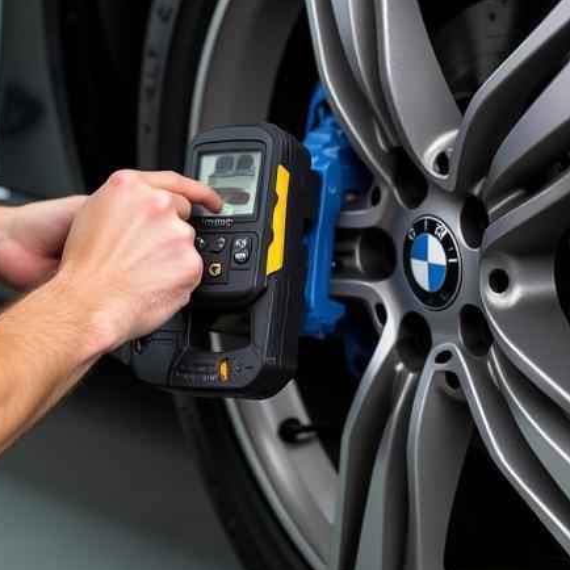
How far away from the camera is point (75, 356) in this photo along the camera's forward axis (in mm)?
1263

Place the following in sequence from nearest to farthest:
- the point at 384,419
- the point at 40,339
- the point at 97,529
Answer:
the point at 40,339
the point at 384,419
the point at 97,529

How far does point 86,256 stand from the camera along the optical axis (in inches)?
52.2

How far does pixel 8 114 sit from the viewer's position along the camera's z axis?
1.76 metres

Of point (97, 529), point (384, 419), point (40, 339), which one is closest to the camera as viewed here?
point (40, 339)

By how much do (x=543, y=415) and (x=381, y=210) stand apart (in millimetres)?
234

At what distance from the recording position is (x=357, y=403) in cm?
146

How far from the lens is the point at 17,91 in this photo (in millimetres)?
1736

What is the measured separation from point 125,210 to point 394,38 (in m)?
0.27

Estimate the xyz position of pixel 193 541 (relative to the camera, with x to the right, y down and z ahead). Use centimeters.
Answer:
(-11, 30, 202)

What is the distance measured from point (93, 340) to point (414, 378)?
0.96 feet

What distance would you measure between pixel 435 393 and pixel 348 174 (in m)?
0.22

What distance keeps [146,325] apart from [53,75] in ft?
1.45

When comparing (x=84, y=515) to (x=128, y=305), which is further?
(x=84, y=515)

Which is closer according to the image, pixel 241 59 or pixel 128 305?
pixel 128 305

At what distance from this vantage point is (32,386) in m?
1.22

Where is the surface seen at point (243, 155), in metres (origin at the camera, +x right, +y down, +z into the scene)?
(-0.04, -0.11, 1.45)

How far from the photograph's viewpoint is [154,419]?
245cm

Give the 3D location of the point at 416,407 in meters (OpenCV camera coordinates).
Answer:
(0.11, 0.10, 1.41)

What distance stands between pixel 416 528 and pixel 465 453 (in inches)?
3.0

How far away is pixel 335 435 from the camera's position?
1679mm

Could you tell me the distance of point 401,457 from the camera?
1457 millimetres

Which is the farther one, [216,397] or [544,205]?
[216,397]
